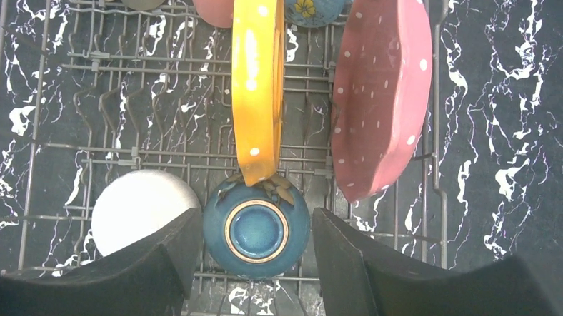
> For moving the pink plate @ (370, 94) to the blue bowl @ (256, 227), state the direction in the image: up or down.
Down
> Tell me if the white bowl @ (145, 199) is on the right or left side of the gripper as shown in the photo.
Left
> Should the gripper translate right or left in the image frame to increase separation from the pink plate @ (370, 94)?
Left
